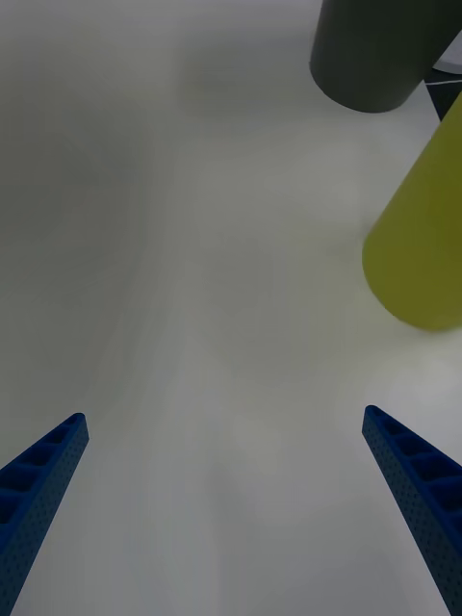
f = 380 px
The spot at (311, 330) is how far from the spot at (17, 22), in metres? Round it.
0.56 metres
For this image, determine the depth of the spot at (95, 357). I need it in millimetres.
359 millimetres
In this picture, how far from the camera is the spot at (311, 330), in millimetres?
414 millimetres
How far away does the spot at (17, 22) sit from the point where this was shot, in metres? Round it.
0.50 metres
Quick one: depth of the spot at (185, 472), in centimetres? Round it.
34 centimetres
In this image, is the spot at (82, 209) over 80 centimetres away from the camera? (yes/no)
No
